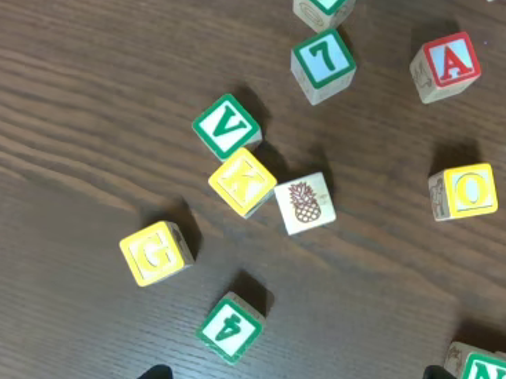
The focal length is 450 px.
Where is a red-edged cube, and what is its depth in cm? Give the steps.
Location: (447, 72)
Opposite edges: (412, 78), (476, 56)
Size in the image = sqrt((476 - 412)^2 + (78 - 56)^2) = 68 px
Real size ≈ 4.0 cm
Depth = focal length * real size / size in the image = 450 * 4.0 / 68 = 26.5 cm
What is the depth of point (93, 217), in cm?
29.3
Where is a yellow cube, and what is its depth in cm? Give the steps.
Location: (241, 179)
Opposite edges: (224, 162), (263, 201)
Size in the image = sqrt((263 - 224)^2 + (201 - 162)^2) = 55 px
Real size ≈ 3.3 cm
Depth = focal length * real size / size in the image = 450 * 3.3 / 55 = 27.0 cm
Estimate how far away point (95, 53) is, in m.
0.296
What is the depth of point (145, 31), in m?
0.297
